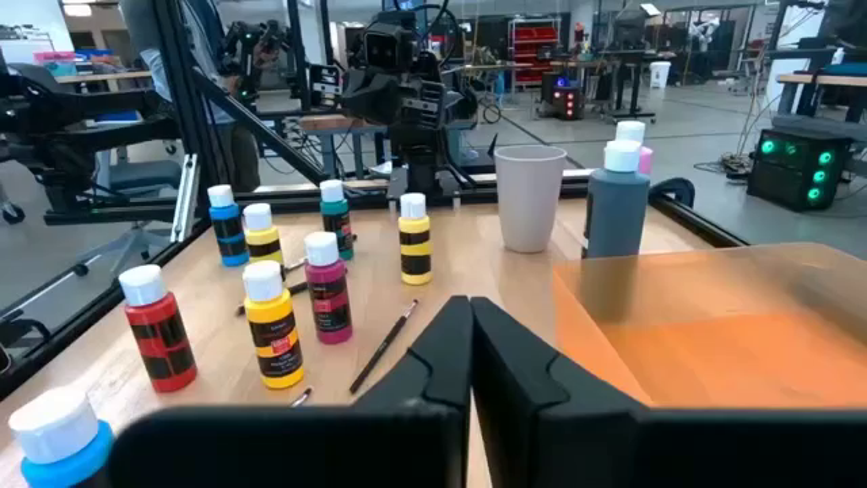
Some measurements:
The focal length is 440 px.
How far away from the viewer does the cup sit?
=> 499mm
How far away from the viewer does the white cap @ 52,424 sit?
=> 191mm
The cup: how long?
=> 140mm
